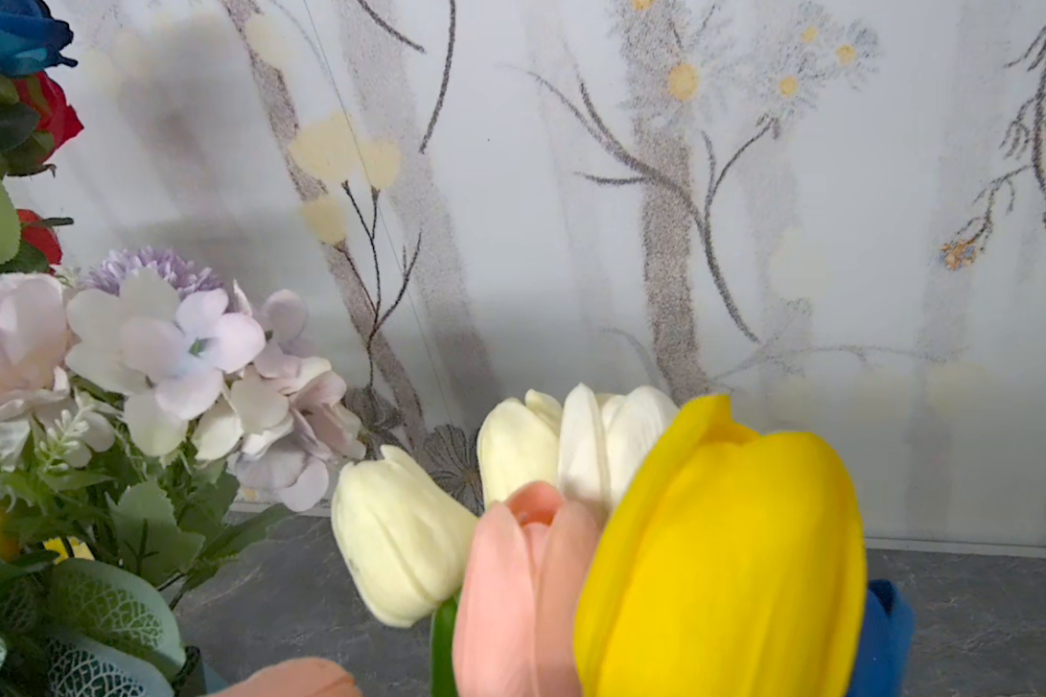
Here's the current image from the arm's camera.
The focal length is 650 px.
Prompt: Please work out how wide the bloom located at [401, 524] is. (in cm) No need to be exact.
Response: About 3 centimeters.

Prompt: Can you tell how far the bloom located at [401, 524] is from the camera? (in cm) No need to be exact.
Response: About 15 centimeters.

